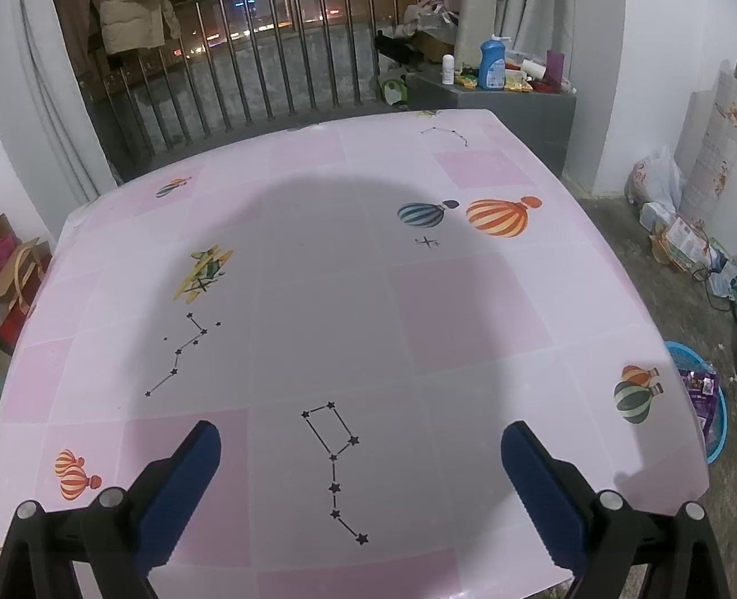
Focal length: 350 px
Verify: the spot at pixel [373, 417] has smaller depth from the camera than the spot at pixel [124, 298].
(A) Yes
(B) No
(A)
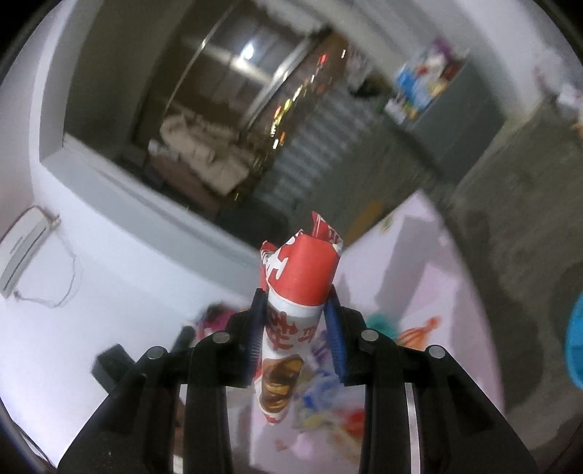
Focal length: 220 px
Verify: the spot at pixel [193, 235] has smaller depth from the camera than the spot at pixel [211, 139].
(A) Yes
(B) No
(A)
